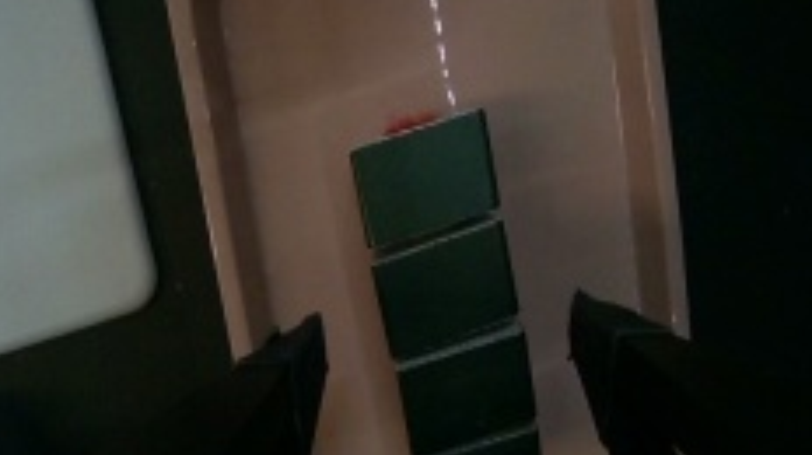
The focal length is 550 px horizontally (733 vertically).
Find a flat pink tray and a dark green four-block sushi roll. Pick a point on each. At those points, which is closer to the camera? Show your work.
Flat pink tray: pixel (253, 33), depth ≈ 17.4 cm
Dark green four-block sushi roll: pixel (446, 330), depth ≈ 14.9 cm
Compare the depths: 14.9 < 17.4
Closer to the camera: dark green four-block sushi roll
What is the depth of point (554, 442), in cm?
20.2
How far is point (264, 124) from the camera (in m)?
0.18
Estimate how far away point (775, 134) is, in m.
0.20
